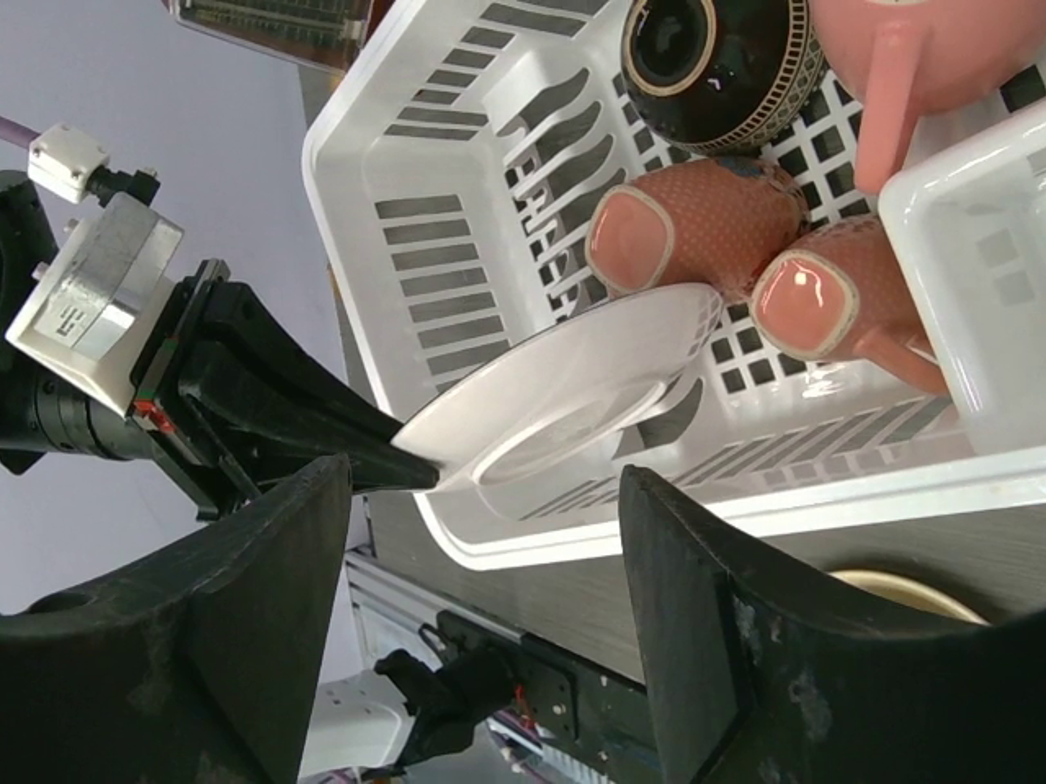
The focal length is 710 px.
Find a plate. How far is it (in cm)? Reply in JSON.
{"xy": [589, 376], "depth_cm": 29.9}
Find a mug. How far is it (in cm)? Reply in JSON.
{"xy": [834, 311], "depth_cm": 28.5}
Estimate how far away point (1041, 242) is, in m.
0.259
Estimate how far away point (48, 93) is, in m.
0.676
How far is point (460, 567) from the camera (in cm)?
72.5
